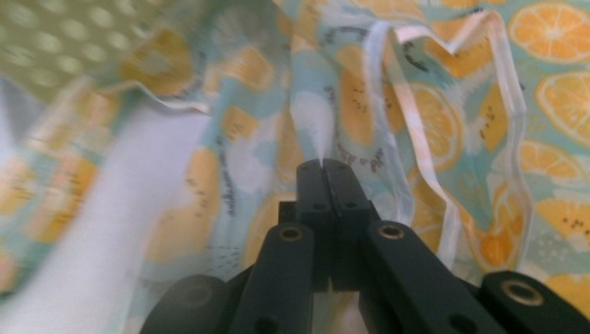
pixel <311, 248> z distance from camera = 0.066 meters
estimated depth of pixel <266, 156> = 0.147 meters
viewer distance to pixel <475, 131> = 0.159 meters
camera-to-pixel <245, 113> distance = 0.165 meters
